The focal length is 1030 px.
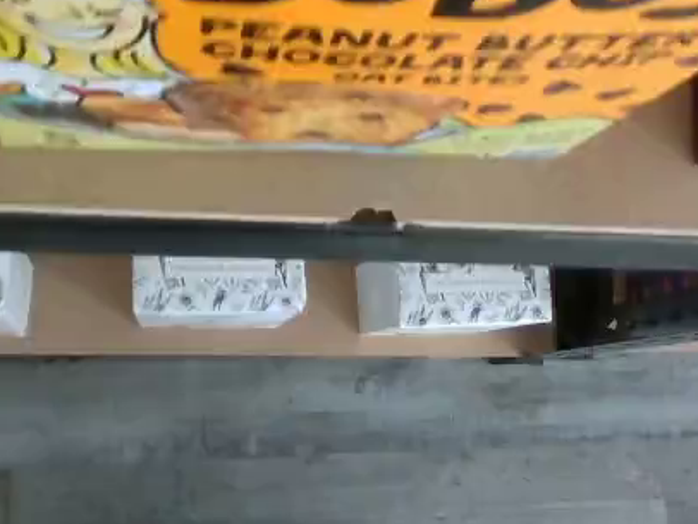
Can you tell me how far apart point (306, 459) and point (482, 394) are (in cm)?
18.8

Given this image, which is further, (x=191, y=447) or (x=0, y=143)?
(x=191, y=447)

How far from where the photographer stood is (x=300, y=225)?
0.297 m

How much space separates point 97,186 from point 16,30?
0.093 m

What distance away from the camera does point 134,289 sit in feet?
2.441

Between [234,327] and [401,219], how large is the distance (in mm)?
610

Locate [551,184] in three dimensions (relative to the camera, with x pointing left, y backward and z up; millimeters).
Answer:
(-60, -304, 23)

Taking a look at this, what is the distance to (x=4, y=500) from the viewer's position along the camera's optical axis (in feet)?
3.112

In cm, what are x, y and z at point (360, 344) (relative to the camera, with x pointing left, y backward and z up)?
(-1.0, -94.8, -7.6)

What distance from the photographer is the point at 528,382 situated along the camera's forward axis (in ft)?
3.447

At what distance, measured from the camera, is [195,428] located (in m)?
0.984

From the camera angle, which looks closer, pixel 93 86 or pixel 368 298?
pixel 93 86

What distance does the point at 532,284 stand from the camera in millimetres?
794

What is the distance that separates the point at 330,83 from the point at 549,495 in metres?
0.888

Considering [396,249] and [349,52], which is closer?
[349,52]

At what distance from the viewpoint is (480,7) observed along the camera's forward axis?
0.591ft

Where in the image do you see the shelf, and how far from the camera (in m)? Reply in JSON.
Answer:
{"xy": [346, 189], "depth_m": 0.292}

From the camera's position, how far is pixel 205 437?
0.984 meters
